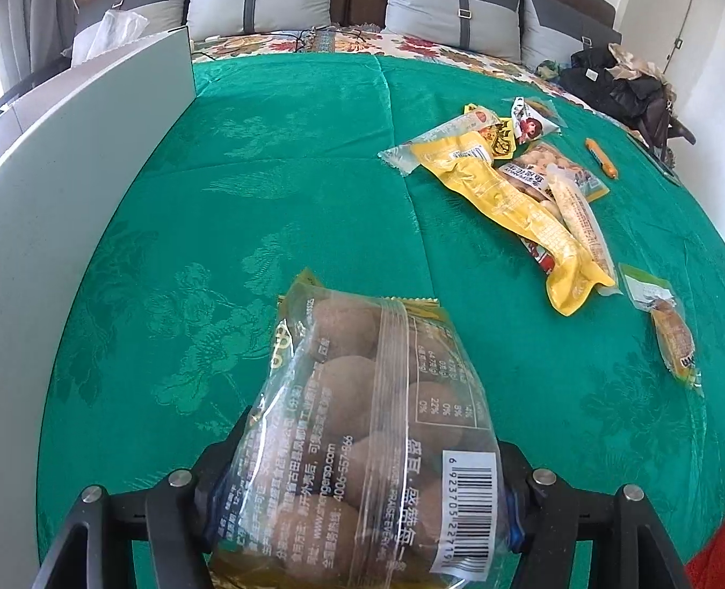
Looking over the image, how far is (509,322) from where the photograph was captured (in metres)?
0.170

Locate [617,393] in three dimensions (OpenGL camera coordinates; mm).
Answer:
(155, -55, -149)

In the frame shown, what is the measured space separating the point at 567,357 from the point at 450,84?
16.61 inches

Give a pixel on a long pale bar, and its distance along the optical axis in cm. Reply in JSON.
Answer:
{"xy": [582, 214], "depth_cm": 19.7}

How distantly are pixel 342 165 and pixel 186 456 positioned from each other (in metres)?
0.215

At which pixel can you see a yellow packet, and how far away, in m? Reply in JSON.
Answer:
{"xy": [512, 209], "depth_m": 0.203}

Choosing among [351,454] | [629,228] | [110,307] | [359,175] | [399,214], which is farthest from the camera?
[629,228]

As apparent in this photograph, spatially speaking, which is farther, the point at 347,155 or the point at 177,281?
the point at 347,155

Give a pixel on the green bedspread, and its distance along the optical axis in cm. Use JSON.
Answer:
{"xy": [270, 182], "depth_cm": 21.9}

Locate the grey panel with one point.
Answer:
(61,182)

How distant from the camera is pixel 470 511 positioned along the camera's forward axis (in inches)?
2.45

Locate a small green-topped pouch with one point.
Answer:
(668,327)

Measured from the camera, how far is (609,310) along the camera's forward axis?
0.609ft

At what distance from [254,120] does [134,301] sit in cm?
21.4

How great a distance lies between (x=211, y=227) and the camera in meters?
0.190

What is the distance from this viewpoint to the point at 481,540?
56 millimetres

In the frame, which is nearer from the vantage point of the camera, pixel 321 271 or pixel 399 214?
pixel 321 271

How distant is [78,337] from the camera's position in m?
0.137

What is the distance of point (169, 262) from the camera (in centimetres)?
17.2

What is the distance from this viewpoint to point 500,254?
200 mm

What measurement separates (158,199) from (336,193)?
0.133 m

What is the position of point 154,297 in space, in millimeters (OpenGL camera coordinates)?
(-115, 1, -158)
